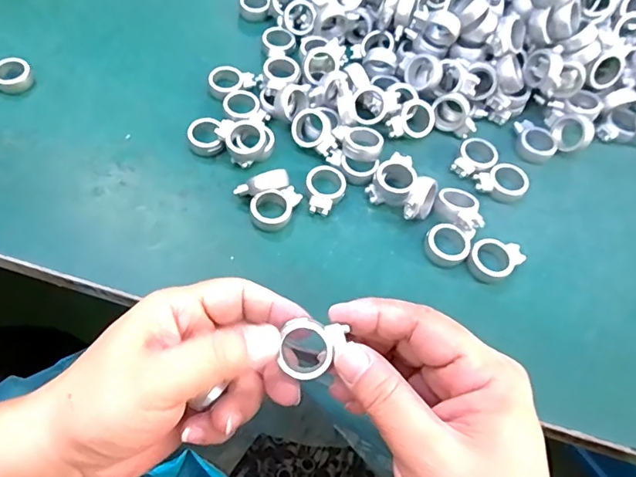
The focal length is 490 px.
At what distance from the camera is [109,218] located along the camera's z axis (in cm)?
29.6

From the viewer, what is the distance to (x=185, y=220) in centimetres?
30.6

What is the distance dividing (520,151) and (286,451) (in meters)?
0.66

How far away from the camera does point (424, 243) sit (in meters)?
0.31

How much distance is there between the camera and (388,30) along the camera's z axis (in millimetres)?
376

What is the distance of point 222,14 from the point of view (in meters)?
0.40

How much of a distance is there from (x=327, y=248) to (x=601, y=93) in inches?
9.41

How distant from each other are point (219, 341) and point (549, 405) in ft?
0.62

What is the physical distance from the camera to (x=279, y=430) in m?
0.63

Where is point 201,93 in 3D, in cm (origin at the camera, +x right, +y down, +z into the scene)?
(-8.8, -10.9, 36.2)

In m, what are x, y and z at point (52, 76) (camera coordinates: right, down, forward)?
(-0.193, -0.118, 0.343)

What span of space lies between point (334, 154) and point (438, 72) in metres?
0.10

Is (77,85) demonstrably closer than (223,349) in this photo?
No

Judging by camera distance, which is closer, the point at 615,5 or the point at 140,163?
the point at 140,163

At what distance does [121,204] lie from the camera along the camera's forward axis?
300 mm

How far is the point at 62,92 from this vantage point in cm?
33.7

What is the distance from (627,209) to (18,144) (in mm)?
412

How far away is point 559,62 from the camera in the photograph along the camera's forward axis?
35.0cm

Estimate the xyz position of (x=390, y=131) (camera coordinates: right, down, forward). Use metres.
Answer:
(0.050, -0.074, 0.346)

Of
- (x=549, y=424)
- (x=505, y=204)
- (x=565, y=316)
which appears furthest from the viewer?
(x=505, y=204)

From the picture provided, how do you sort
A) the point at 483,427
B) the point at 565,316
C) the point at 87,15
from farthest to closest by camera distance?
the point at 87,15, the point at 565,316, the point at 483,427

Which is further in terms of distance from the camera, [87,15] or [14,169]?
[87,15]

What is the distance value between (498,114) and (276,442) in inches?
26.38
